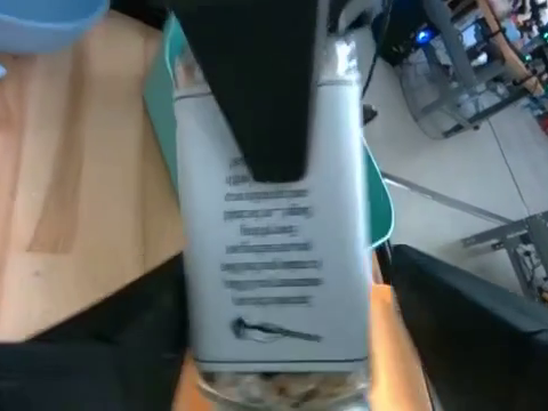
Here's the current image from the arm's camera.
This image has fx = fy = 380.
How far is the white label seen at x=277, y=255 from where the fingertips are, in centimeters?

2.9 cm

